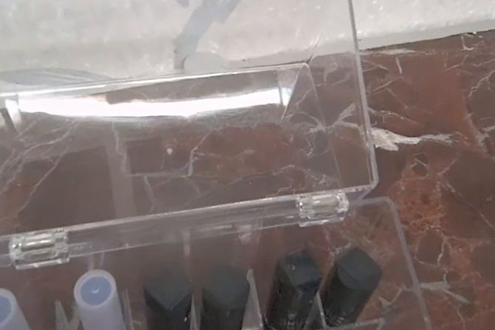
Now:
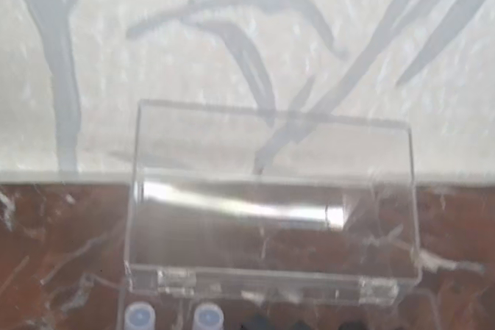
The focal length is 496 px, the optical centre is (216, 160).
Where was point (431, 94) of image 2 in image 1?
out of view
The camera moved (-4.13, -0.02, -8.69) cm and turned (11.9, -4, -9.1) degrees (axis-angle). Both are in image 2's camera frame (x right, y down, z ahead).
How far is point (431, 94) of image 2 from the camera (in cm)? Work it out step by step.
Same point in image 1: out of view, so can't triangulate
Estimated depth ≈ 53.3 cm
